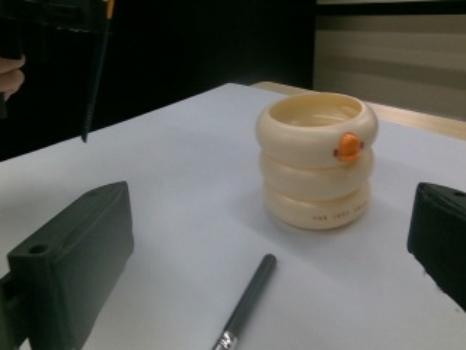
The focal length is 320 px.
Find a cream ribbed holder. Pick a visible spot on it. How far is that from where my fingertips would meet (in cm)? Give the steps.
Where the fingertips would meet: at (267, 192), depth: about 11.2 cm
Cream ribbed holder: at (310, 145), depth: about 23.4 cm
Ahead = object depth - fingertip depth = 23.4 - 11.2 = 12.2 cm
Right of the fingertips: about 4.1 cm
Down from the fingertips: about -2.8 cm
Total distance = sqrt(ahead^2 + right^2 + down^2) = sqrt(12.2^2 + 4.1^2 + (-2.8)^2) = 13.2 cm
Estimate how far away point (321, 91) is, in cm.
184.3
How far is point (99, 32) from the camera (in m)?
0.240
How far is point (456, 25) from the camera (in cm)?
124.7
